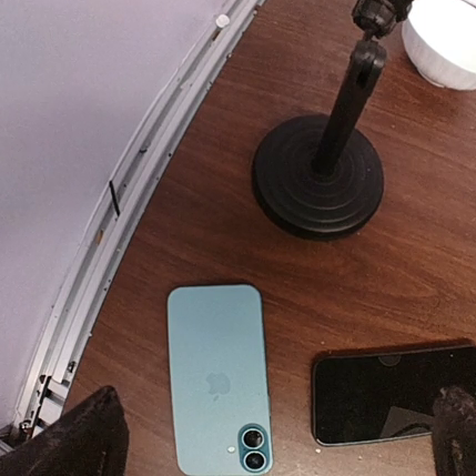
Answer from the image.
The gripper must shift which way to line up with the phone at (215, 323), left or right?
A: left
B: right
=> A
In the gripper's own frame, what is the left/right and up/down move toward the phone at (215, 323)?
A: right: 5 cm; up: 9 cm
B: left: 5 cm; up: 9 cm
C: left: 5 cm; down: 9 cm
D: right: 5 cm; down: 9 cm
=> C
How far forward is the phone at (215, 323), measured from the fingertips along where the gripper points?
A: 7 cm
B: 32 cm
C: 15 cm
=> C
